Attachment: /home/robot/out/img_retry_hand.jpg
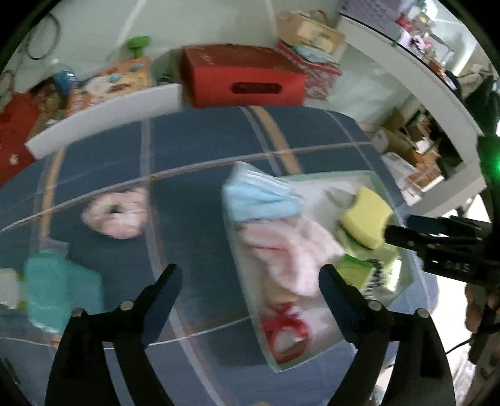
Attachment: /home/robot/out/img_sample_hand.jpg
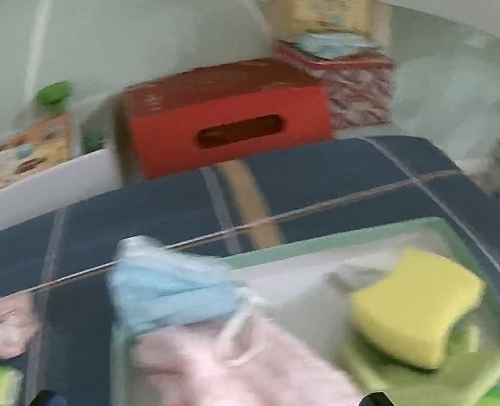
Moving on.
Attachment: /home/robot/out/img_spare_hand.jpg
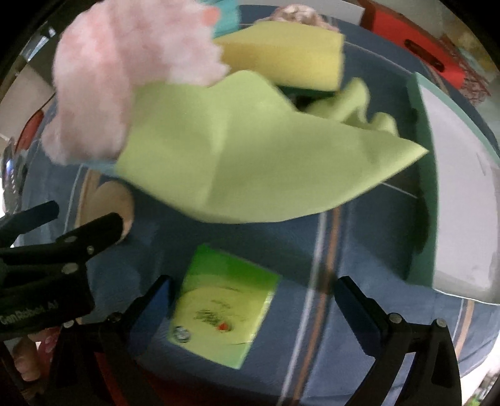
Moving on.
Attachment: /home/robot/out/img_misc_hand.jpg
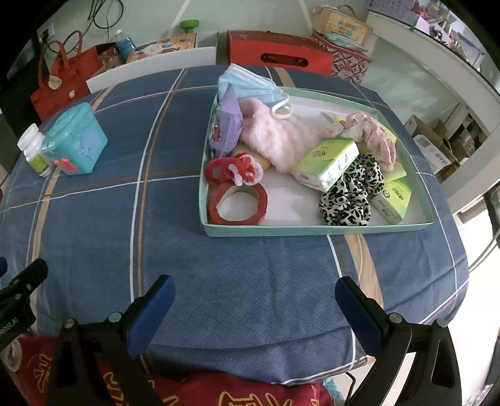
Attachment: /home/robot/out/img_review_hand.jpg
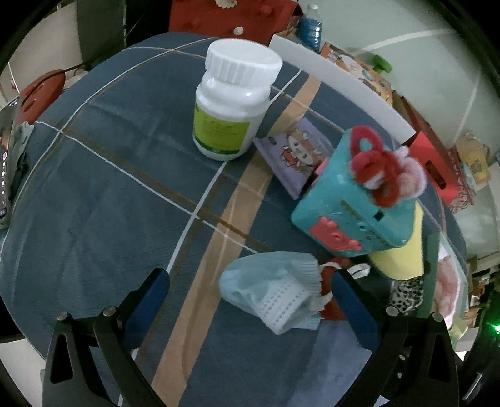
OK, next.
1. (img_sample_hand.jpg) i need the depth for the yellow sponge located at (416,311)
209mm.
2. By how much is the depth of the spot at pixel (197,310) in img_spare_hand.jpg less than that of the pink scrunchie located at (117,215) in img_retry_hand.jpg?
82mm.
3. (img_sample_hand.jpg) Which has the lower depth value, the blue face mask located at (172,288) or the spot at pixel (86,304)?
The blue face mask located at (172,288).
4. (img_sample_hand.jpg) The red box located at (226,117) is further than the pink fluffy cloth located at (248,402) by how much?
375mm.
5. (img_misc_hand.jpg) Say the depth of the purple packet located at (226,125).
165mm.
